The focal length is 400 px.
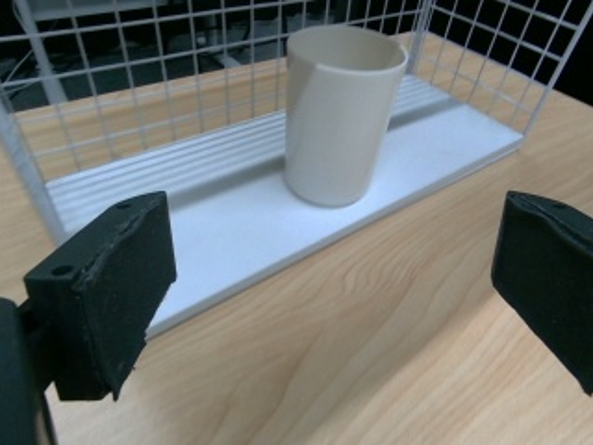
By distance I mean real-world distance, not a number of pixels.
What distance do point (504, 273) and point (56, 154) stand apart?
0.354 meters

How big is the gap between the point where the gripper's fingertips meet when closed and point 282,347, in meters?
0.137

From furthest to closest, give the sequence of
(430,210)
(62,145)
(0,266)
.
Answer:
(62,145), (430,210), (0,266)

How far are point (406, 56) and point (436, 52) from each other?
1.279 ft

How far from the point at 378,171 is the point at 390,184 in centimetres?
1.7

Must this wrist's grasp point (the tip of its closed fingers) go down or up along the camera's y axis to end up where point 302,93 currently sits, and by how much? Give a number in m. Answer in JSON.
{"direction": "up", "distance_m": 0.077}

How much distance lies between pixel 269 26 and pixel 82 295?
2373mm

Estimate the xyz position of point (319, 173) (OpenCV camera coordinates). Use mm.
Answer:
(15, -32, 265)

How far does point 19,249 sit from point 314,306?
0.197 meters

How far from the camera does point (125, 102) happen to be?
0.406 meters

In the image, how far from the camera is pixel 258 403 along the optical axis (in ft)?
0.674

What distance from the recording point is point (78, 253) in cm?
7.3

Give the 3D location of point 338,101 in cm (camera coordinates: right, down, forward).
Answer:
(2.3, -6.8, 22.5)

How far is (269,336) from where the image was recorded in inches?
9.16

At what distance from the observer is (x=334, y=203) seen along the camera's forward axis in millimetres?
283

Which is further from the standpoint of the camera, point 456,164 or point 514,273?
point 456,164

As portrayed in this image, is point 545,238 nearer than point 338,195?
Yes

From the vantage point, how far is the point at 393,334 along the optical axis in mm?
238

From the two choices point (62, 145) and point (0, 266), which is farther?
point (62, 145)

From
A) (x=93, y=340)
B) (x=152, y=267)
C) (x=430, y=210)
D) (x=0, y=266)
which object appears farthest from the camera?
(x=430, y=210)

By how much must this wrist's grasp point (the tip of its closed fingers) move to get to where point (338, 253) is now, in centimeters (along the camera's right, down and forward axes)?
(1.7, 1.9, 17.1)

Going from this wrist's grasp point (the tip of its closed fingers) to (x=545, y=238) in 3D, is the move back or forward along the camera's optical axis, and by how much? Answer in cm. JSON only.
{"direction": "back", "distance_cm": 2.9}

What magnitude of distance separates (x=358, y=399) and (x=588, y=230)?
0.163 metres

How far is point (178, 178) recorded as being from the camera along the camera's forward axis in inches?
11.94

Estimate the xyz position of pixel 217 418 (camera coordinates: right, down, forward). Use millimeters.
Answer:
(-39, 97, 199)

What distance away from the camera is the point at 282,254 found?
257 mm

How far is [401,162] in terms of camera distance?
0.338 meters
